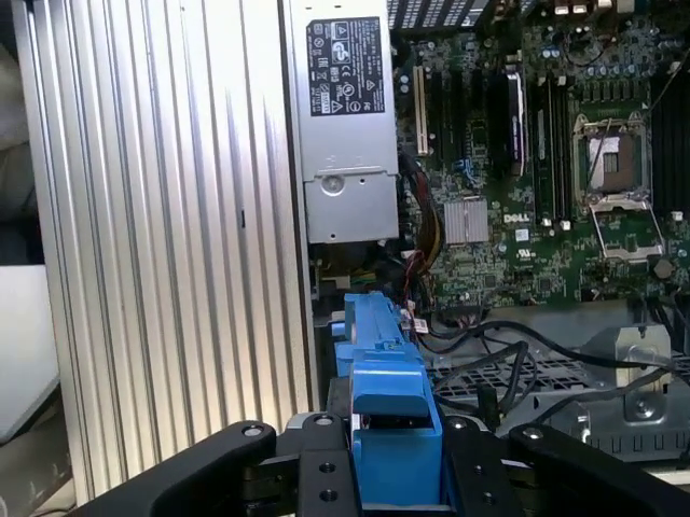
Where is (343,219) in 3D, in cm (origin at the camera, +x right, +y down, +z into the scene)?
(-0.1, -3.2, 30.4)

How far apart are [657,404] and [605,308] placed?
12.2 centimetres

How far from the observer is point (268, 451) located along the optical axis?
105 mm

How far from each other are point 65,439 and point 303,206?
1.549 ft

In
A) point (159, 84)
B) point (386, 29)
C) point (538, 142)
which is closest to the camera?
point (386, 29)

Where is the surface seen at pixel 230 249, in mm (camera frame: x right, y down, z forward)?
(-129, -17, 482)

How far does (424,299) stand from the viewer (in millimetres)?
453

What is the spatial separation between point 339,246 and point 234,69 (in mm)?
252

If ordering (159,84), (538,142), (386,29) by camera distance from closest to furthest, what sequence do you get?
(386,29) < (538,142) < (159,84)

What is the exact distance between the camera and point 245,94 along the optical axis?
1.548ft

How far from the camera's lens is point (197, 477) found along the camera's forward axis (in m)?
0.089

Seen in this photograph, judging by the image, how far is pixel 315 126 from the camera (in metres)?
0.298

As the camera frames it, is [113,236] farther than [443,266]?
Yes

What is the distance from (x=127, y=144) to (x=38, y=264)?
0.862 feet

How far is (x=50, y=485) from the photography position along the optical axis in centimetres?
49.6

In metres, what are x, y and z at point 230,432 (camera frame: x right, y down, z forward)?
(-0.028, 0.042, 0.105)

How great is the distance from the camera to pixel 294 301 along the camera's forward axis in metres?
0.487

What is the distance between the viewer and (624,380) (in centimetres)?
37.3

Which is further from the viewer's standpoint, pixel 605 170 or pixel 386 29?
pixel 605 170

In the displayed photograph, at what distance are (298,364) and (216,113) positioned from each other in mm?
298

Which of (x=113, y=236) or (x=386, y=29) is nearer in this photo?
(x=386, y=29)

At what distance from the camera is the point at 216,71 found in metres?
0.469

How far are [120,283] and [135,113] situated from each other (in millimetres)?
195
